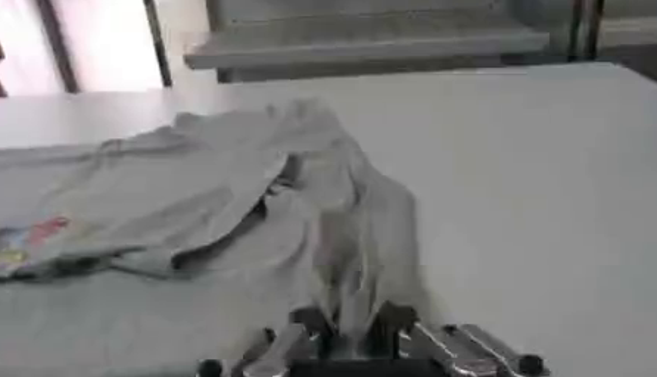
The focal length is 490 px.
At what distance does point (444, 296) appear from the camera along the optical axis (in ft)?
0.90

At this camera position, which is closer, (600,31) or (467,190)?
(467,190)

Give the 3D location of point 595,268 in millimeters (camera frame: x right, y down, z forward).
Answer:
(160, 48, 284)

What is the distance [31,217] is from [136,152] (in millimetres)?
124

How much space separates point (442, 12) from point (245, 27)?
592 mm

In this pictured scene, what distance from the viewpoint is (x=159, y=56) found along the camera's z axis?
1.16 meters

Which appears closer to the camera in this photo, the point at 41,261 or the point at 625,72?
the point at 41,261

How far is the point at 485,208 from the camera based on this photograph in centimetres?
36.0

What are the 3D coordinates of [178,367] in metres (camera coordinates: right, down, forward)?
(-0.072, 0.087, 0.233)

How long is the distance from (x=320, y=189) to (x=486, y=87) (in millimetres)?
351

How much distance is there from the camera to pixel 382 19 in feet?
4.76

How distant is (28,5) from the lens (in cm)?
186.9

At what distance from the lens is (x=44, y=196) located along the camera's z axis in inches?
16.72

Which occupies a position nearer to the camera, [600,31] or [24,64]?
[600,31]

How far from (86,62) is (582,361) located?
6.856ft

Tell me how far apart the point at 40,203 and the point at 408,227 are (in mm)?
305

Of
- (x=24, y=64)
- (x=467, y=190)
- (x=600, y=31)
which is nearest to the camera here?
(x=467, y=190)

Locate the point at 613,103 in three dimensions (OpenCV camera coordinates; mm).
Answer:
(320, -95, 540)

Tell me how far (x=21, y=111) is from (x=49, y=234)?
0.43 metres

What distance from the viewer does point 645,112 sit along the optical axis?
50.9 cm

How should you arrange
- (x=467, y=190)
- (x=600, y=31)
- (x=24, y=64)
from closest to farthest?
(x=467, y=190), (x=600, y=31), (x=24, y=64)

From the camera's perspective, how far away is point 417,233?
0.34 meters

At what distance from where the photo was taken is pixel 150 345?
24.3 centimetres
